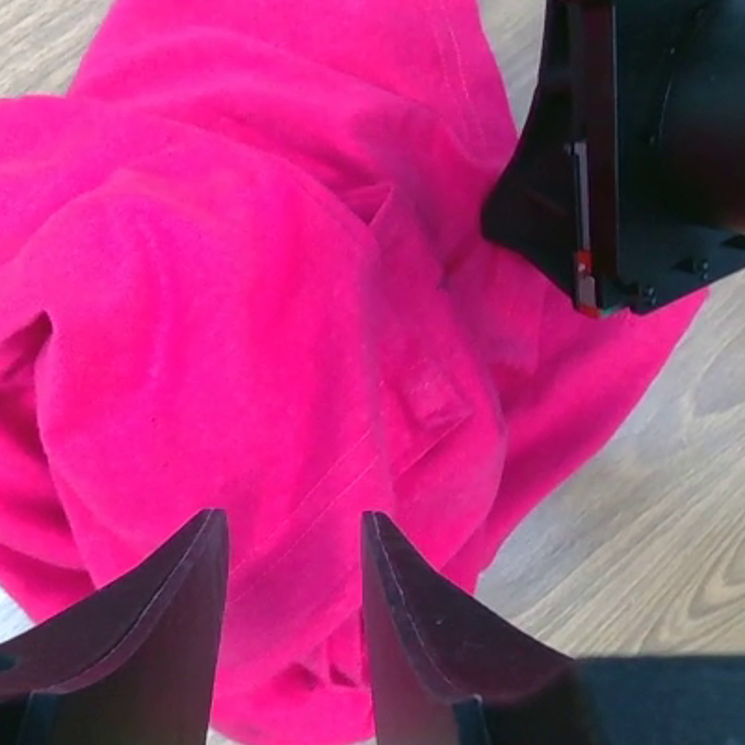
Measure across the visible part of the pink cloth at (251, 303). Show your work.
True span ≈ 22.6 cm
Opposite edges: (72, 83), (476, 580)
Span in the image = √((476 − 72)² + (580 − 83)²) = 640 px
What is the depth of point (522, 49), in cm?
28.8
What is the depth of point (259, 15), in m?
0.268
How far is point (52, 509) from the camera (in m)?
0.233
